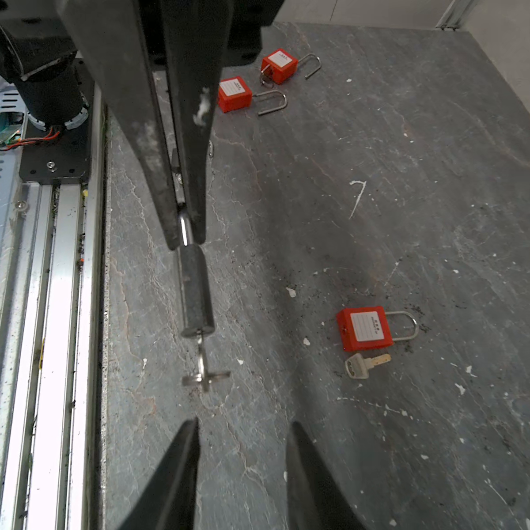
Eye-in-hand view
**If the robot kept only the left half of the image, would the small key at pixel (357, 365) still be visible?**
No.

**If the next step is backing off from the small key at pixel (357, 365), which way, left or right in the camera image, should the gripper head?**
Left.

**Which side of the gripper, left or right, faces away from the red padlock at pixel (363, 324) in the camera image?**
Left.

